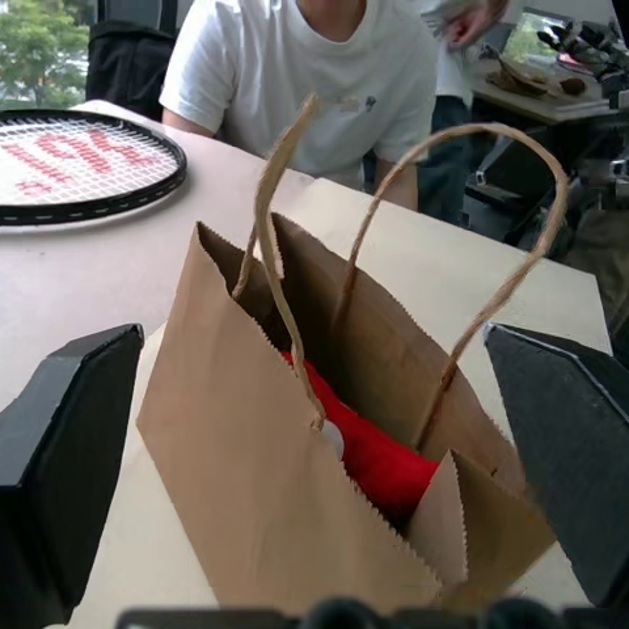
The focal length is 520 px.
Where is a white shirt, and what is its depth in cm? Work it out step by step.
Pixel: (305, 66)
Edge pixels: (160, 95), (434, 95)
Span in the image = 434 - 160 = 274 px
Physical span: about 48.7 cm
Depth = focal length * physical span / span in the image = 520 * 48.7 / 274 = 92.4 cm
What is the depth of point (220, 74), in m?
0.86
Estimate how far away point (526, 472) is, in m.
0.09
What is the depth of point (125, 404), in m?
0.10
